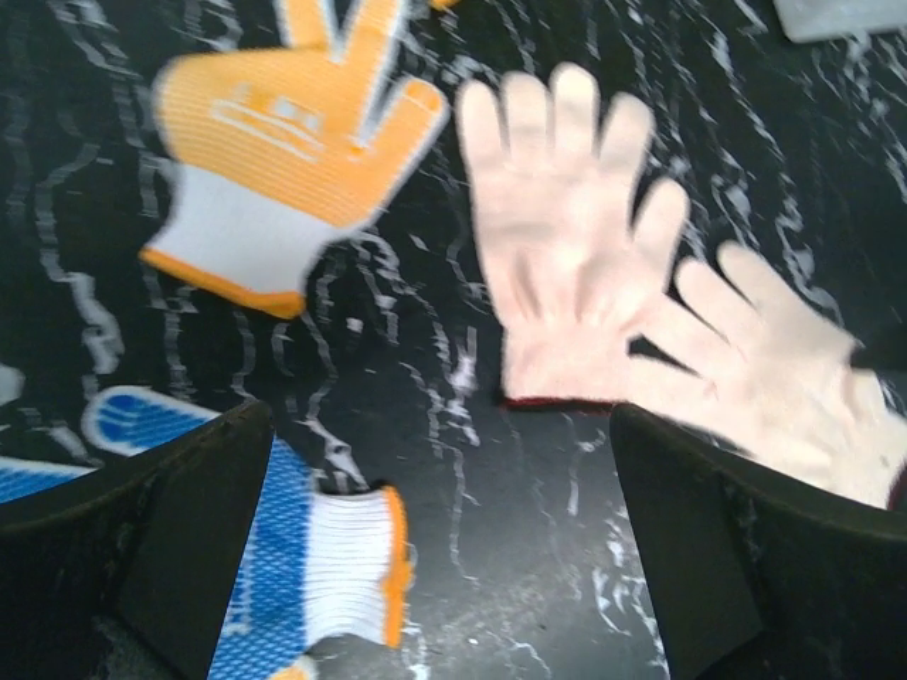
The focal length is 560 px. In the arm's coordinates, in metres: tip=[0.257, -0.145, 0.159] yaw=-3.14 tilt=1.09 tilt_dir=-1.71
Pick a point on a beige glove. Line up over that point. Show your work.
Beige glove: at (574, 279)
Spot straight below the gripper: (370, 434)
Offset right in the picture: about 0.114 m
Offset up in the picture: about 0.091 m
Picture right, in the arm's axes = (cos(yaw), sin(yaw)) = (cos(-3.14), sin(-3.14)) = (-1.000, -0.002)
Picture up, in the arm's axes = (-sin(yaw), cos(yaw)) = (0.002, -1.000)
Move = offset right * picture right + offset up * picture up = 0.114 * (-1.000, -0.002) + 0.091 * (0.002, -1.000) = (-0.114, -0.091) m
Goal = tip + move = (0.257, -0.145) + (-0.114, -0.091) = (0.143, -0.236) m
Length of the move = sqrt((-0.114)^2 + (-0.091)^2) = 0.146 m
Lined up before moving (within 0.02 m)? 0.146 >= 0.02, so no
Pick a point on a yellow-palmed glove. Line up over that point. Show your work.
Yellow-palmed glove: at (291, 145)
Spot straight below the gripper: (370, 434)
Offset right in the picture: about -0.049 m
Offset up in the picture: about 0.142 m
Picture right, in the arm's axes = (cos(yaw), sin(yaw)) = (cos(-3.14), sin(-3.14)) = (-1.000, -0.002)
Picture up, in the arm's axes = (-sin(yaw), cos(yaw)) = (0.002, -1.000)
Move = offset right * picture right + offset up * picture up = -0.049 * (-1.000, -0.002) + 0.142 * (0.002, -1.000) = (0.049, -0.142) m
Goal = tip + move = (0.257, -0.145) + (0.049, -0.142) = (0.306, -0.287) m
Length of the move = sqrt(0.049^2 + (-0.142)^2) = 0.150 m
Lined up before moving (within 0.02 m)? 0.150 >= 0.02, so no
